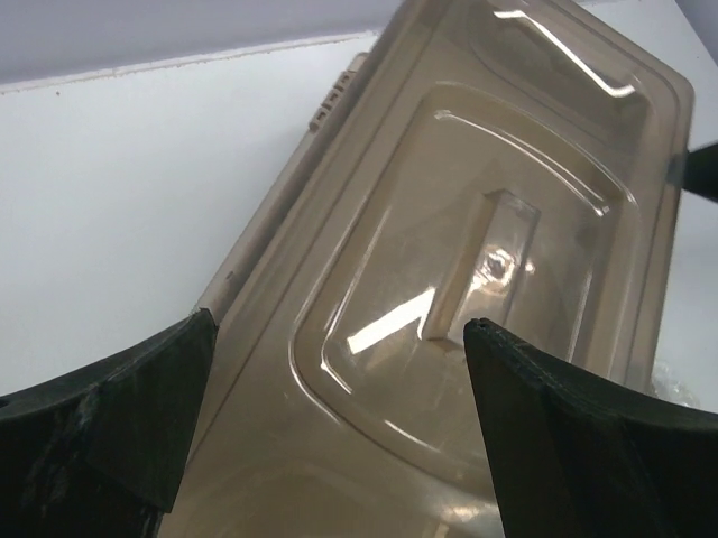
Estimate the distance from the camera to the point at (75, 416).
=> The depth is 74 millimeters.
Pick the farther one: the point at (26, 73) or the point at (15, 385).
=> It's the point at (26, 73).
distance camera the point at (203, 288)
=> I'd say 359 millimeters.
Is the separation between the point at (99, 66) and the camera under 300 millimeters?
=> Nope
How far apart are the point at (15, 385) and the point at (199, 149) in real space, point to point?
=> approx 230 millimeters
Find the depth of the point at (199, 149).
=> It's 392 millimeters away.
How far is the point at (203, 288) to the point at (181, 298)?
=> The distance is about 19 millimeters.
How far from the camera would you say the point at (181, 298) is?
=> That's 352 millimeters.
